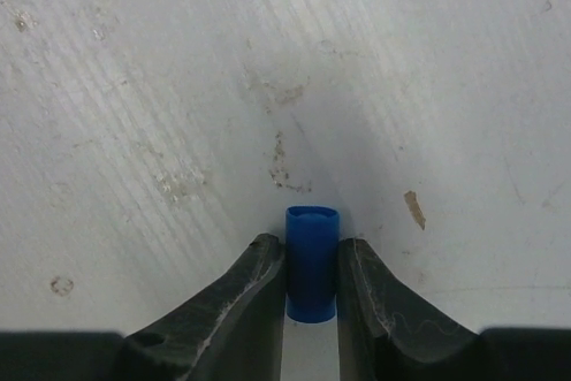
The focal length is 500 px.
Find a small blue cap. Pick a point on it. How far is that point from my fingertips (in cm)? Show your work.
Where the fingertips would meet: at (310, 244), depth ~ 14.9 cm
Small blue cap: at (310, 277), depth ~ 13.8 cm
Ahead = object depth - fingertip depth = 13.8 - 14.9 = -1.1 cm
Right of the fingertips ~ 0.0 cm
Down from the fingertips ~ 0.8 cm
Total distance = sqrt(ahead**2 + right**2 + down**2) = sqrt((-1.1)**2 + 0.0**2 + 0.8**2) = 1.4 cm
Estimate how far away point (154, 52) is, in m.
0.140
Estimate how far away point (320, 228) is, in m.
0.135
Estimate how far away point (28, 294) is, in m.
0.152
